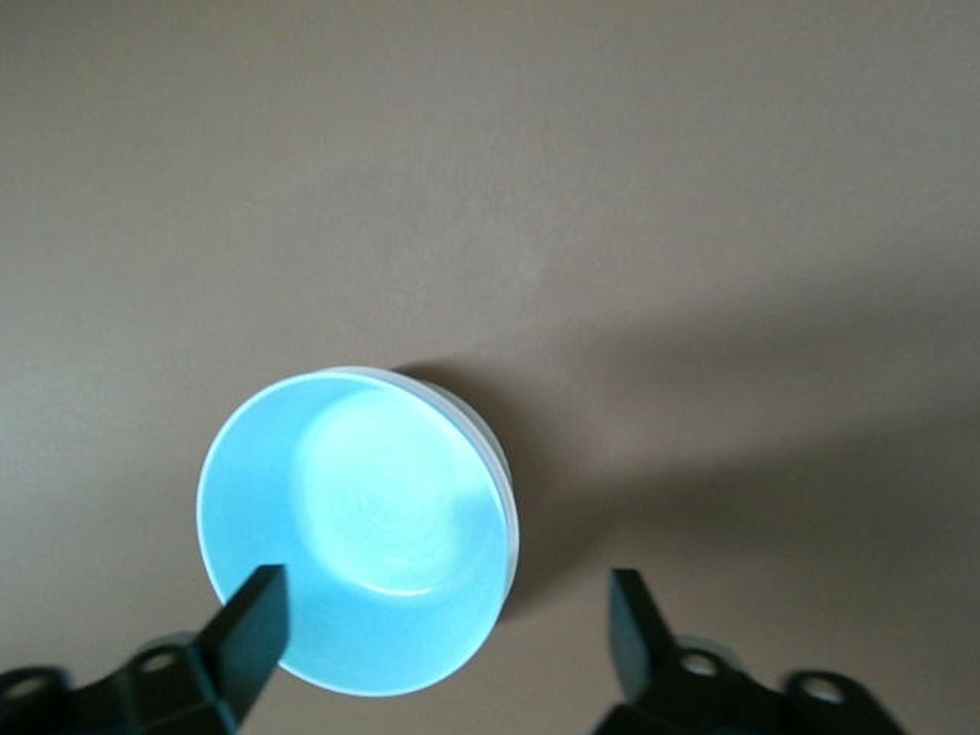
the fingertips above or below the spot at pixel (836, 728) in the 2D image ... above
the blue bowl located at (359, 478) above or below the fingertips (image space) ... above
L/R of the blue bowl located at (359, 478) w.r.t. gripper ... left
